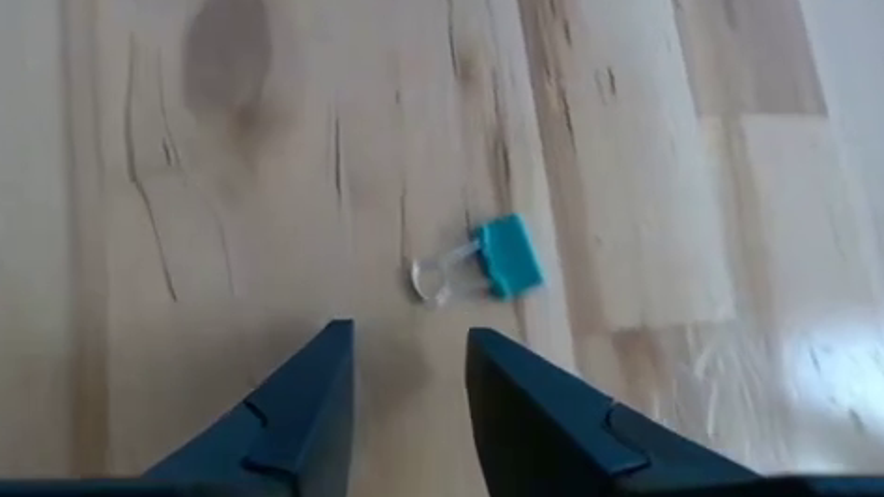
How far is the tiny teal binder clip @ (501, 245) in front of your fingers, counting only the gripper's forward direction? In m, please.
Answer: about 0.016 meters
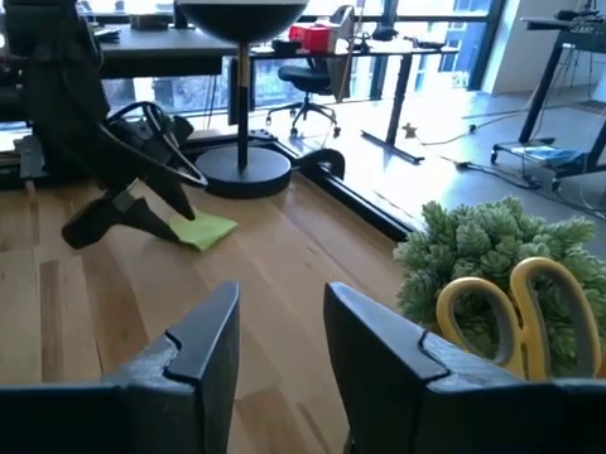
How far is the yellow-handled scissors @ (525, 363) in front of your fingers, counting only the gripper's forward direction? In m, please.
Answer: about 0.074 meters
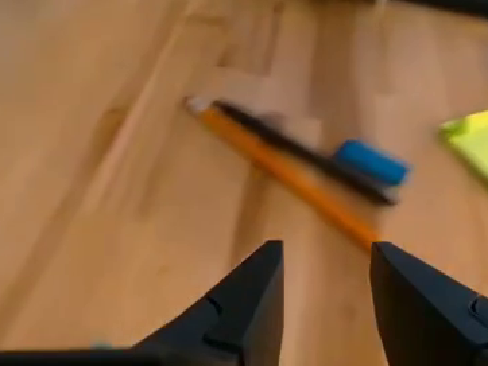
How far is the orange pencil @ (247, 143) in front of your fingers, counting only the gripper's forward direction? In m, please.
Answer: about 0.189 meters
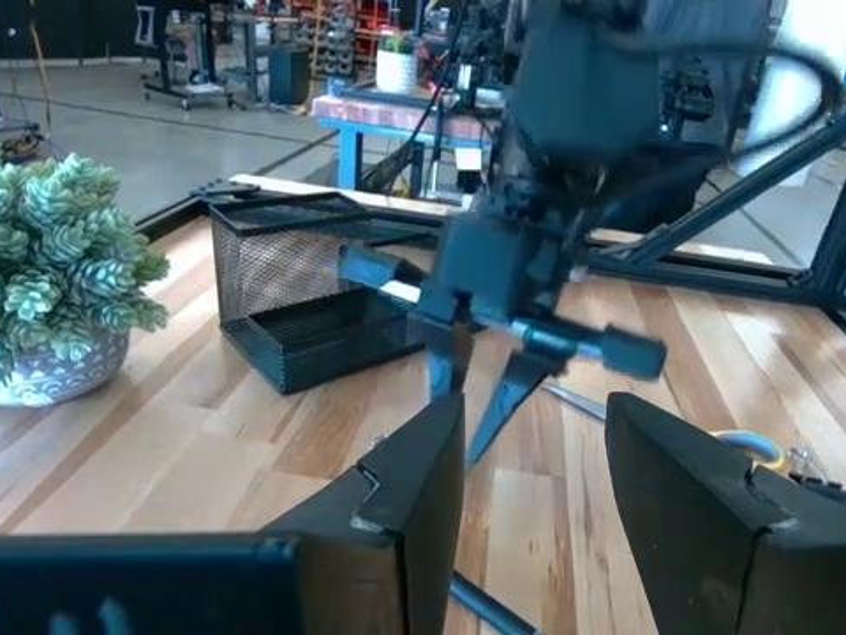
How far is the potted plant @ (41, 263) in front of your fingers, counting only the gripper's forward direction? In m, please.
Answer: about 0.187 meters
